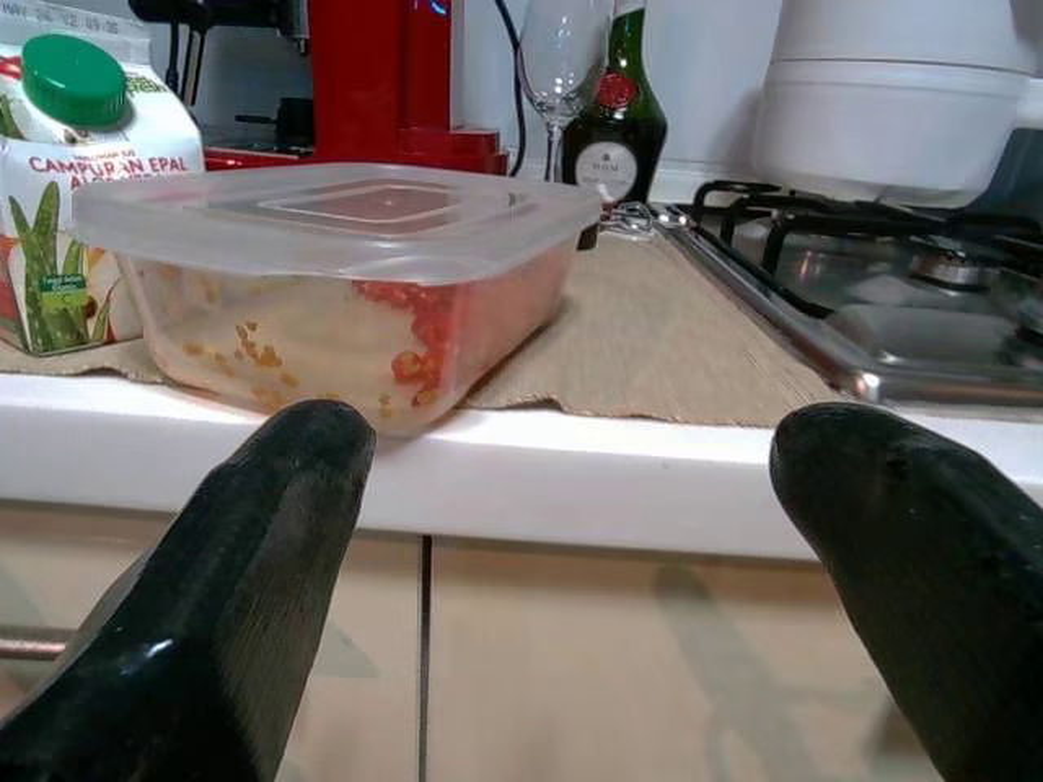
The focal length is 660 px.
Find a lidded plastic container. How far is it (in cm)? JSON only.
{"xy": [344, 277], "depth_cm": 16.5}
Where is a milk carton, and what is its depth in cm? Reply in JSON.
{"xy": [74, 181], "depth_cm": 20.7}
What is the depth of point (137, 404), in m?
0.203
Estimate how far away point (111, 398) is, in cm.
20.4
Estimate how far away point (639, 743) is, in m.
0.271
